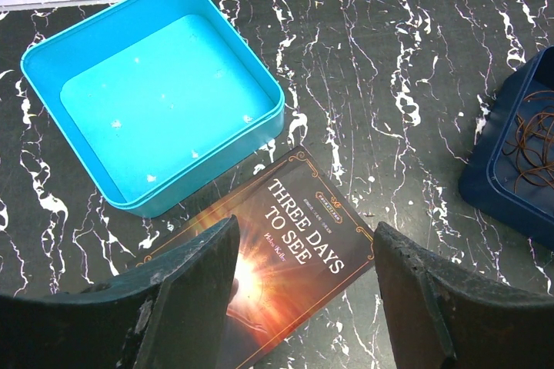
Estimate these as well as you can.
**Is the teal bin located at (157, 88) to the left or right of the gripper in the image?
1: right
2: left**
2

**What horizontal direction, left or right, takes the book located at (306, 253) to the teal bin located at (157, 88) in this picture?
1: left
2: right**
1

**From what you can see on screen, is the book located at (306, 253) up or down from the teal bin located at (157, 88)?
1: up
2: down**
2

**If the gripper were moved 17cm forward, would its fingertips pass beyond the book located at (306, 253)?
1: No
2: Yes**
2

